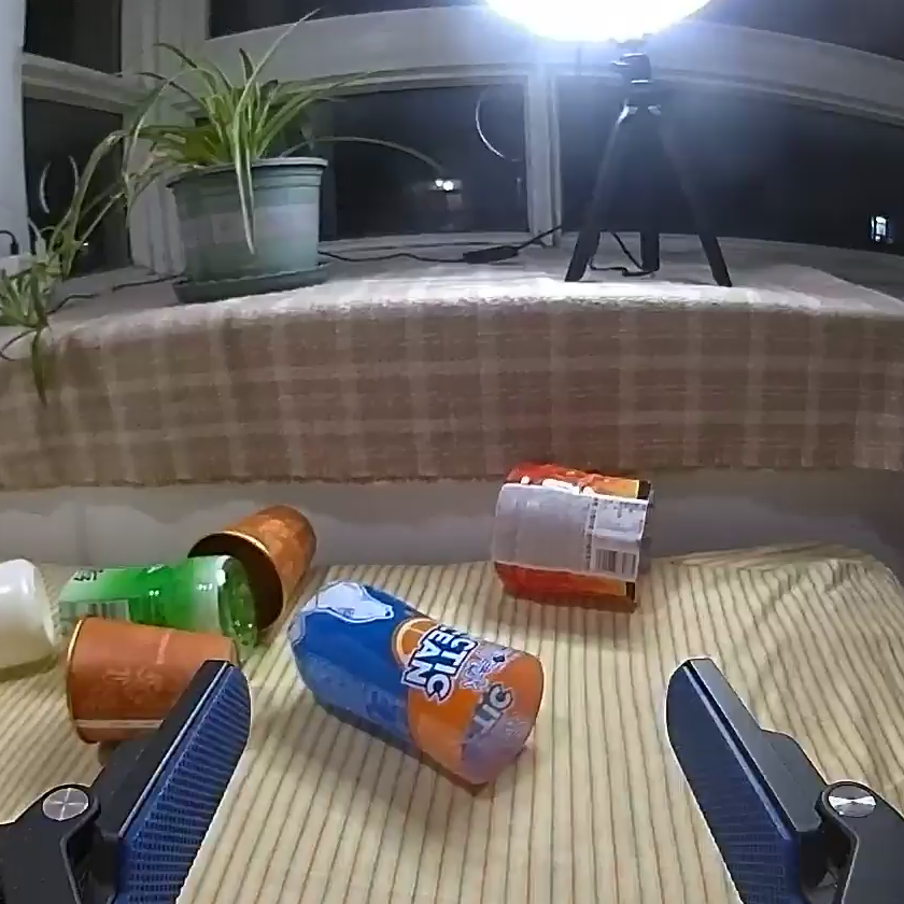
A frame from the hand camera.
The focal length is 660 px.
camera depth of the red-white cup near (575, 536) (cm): 39.3
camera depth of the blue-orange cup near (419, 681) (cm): 28.1
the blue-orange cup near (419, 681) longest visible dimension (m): 0.129
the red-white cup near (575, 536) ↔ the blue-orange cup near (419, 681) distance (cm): 15.2
